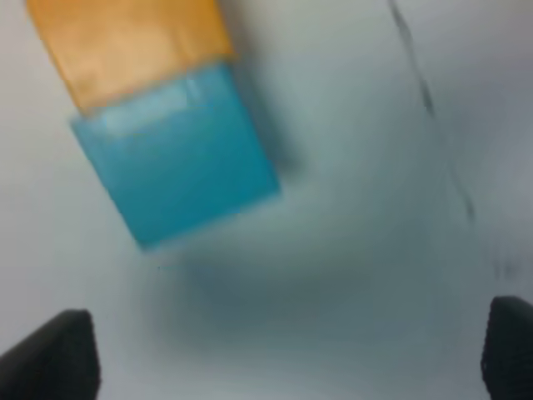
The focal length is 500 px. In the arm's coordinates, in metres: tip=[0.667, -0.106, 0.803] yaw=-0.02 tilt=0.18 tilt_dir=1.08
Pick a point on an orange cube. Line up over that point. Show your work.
Orange cube: pixel (113, 49)
Where the gripper would land: (264, 256)
Gap right in the picture ≈ -0.039 m
Gap up in the picture ≈ 0.065 m
Picture right, in the arm's axes = (cos(yaw), sin(yaw)) = (cos(-0.02), sin(-0.02)) = (1.000, -0.020)
Picture up, in the arm's axes = (-sin(yaw), cos(yaw)) = (0.020, 1.000)
Move = gap right × picture right + gap up × picture up = -0.039 × (1.000, -0.020) + 0.065 × (0.020, 1.000) = (-0.038, 0.066) m
Goal = tip + move = (0.667, -0.106) + (-0.038, 0.066) = (0.629, -0.040) m
Distance to move = √((-0.038)² + 0.066²) = 0.076 m
Lined up before the move (within 0.02 m)? 0.076 ≥ 0.02, so no
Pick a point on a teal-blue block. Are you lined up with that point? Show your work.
Teal-blue block: pixel (176, 156)
Where the gripper would land: (264, 256)
Gap right in the picture ≈ -0.026 m
Gap up in the picture ≈ 0.039 m
Picture right, in the arm's axes = (cos(yaw), sin(yaw)) = (cos(-0.02), sin(-0.02)) = (1.000, -0.020)
Picture up, in the arm's axes = (-sin(yaw), cos(yaw)) = (0.020, 1.000)
Move = gap right × picture right + gap up × picture up = -0.026 × (1.000, -0.020) + 0.039 × (0.020, 1.000) = (-0.025, 0.040) m
Goal = tip + move = (0.667, -0.106) + (-0.025, 0.040) = (0.642, -0.066) m
Distance to move = √((-0.025)² + 0.040²) = 0.047 m
Lined up (within 0.02 m)? 0.047 ≥ 0.02, so no
